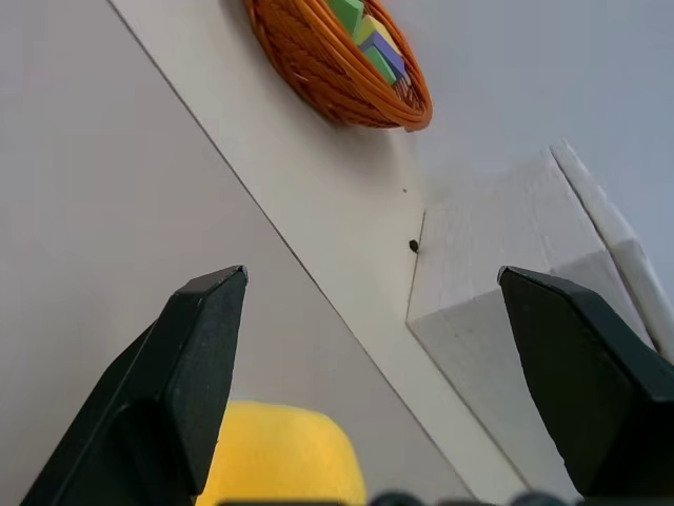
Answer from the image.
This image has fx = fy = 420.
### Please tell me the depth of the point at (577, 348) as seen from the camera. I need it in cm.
Somewhere near 7.2cm.

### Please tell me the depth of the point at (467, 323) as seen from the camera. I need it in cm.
Somewhere near 32.6cm.

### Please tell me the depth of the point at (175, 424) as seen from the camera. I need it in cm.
Somewhere near 6.1cm.

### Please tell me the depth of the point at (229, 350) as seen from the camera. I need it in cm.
Somewhere near 8.9cm.

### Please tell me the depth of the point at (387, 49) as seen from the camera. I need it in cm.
Somewhere near 40.9cm.

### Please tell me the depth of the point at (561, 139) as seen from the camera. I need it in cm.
Somewhere near 52.3cm.

